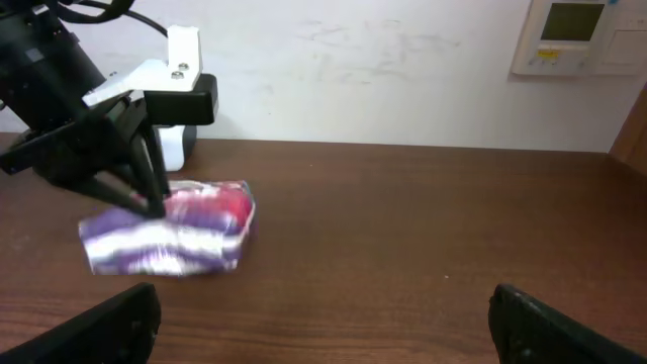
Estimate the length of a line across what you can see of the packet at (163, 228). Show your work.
Real span: about 14.7 cm
Edge pixels: (79, 228), (250, 228)
Span in pixels = 250 - 79 = 171 px
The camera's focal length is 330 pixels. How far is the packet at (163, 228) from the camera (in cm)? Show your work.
Depth = focal length * real span / span in pixels = 330 * 14.7 / 171 = 28.4 cm
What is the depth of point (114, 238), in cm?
27.9
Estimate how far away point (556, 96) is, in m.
0.59
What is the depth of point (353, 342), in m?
0.27
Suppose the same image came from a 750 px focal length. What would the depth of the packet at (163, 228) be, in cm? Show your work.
Depth = focal length * real span / span in pixels = 750 * 14.7 / 171 = 64.5 cm
